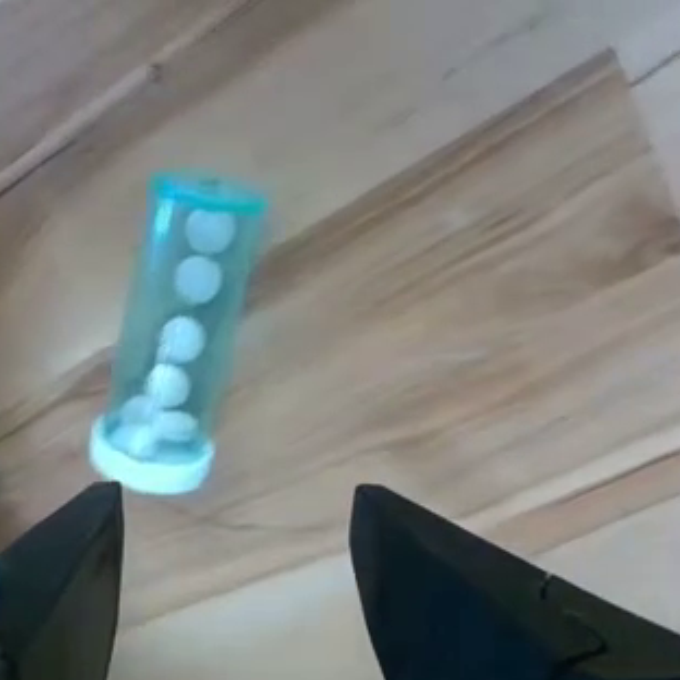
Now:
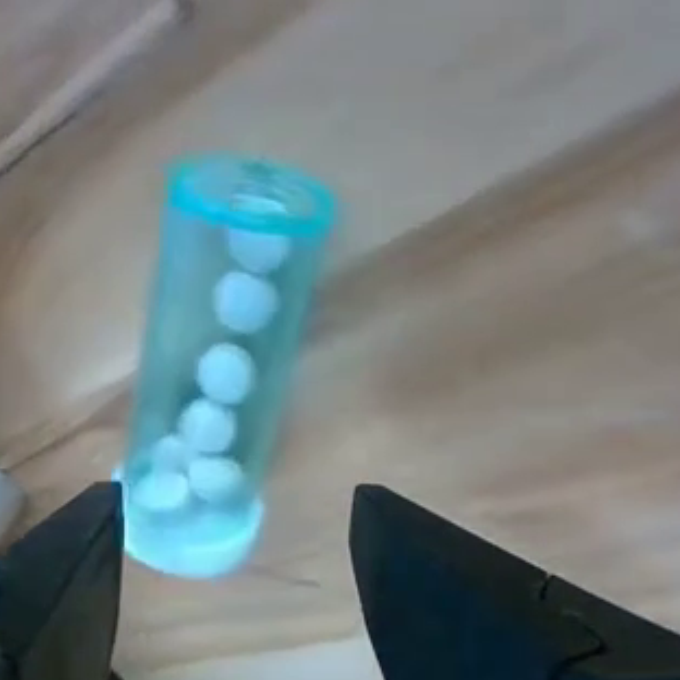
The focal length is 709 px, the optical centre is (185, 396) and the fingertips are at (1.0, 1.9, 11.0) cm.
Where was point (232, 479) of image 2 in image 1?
[187, 427]
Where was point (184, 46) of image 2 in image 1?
[158, 94]
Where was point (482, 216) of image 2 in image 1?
[359, 215]
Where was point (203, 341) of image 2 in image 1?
[166, 315]
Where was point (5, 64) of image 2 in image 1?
[22, 103]
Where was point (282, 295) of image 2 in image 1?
[226, 272]
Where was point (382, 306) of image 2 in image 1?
[291, 284]
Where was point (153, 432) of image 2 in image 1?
[125, 393]
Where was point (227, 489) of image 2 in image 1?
[183, 434]
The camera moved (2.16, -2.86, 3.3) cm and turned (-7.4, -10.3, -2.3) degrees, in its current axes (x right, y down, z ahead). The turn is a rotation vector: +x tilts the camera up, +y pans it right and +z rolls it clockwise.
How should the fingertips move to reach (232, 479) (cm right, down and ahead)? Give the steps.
In image 1: (187, 427)
Lens distortion: small
Without the rotation = (187, 427) rotated by (7.4, 10.3, 2.3) degrees = (317, 337)
Shift in y = 337 − 479 = -142 px
Pixels from centre = 337 − 396 = -59 px
Depth = (focal length × move down − pixels from centre × move ahead) / shift = (709 × (-2.86) − (-59) × 3.3) / (-142) = (-2027.74 − (-194.7)) / (-142) = -1833.04 / (-142) = 12.9 cm
Right of the camera = (x − centre x) × depth / focal length = (232 − 185) × 12.9 / 709 = 0.9 cm
Down from the camera = (y − centre y) × depth / focal length = (479 − 396) × 12.9 / 709 = 1.5 cm
From the fingertips = (right, down, depth) − fingertips = (0.9, 1.5, 12.9) − (1.0, 1.9, 11.0) = (-0.1, -0.4, 1.9) cm
Is that point where the fingertips would close? no
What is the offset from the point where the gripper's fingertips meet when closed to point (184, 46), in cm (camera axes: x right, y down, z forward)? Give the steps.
In image 1: (158, 94)
Lens distortion: small
Without the rotation = (158, 94) rotated by (7.4, 10.3, 2.3) degrees = (304, -24)
Shift in x = 304 − 184 = 120 px
Pixels from centre = 304 − 185 = 119 px
Depth = (focal length × move right − pixels from centre × move ahead) / shift = (709 × 2.16 − 119 × 3.3) / 120 = (1531.44 − 392.7) / 120 = 1138.74 / 120 = 9.5 cm
Right of the camera = (x − centre x) × depth / focal length = (184 − 185) × 9.5 / 709 = 0.0 cm
Down from the camera = (y − centre y) × depth / focal length = (46 − 396) × 9.5 / 709 = -4.7 cm
From the fingertips = (right, down, depth) − fingertips = (0.0, -4.7, 9.5) − (1.0, 1.9, 11.0) = (-1.0, -6.6, -1.5) cm
Is that point where the fingertips would close? no
